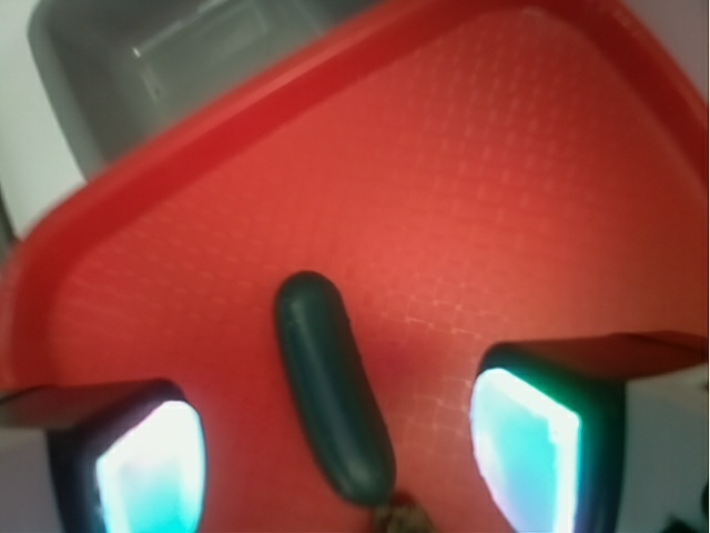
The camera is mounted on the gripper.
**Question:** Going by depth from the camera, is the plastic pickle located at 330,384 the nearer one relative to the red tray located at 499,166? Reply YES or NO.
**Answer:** YES

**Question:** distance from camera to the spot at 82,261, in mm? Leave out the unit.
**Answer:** 145

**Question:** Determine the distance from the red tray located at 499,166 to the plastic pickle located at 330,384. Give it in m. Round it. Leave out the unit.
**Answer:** 0.10

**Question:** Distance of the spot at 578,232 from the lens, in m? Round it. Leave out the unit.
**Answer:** 0.13

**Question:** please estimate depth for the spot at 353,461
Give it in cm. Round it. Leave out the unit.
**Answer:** 10

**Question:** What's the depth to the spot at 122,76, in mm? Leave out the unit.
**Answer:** 223

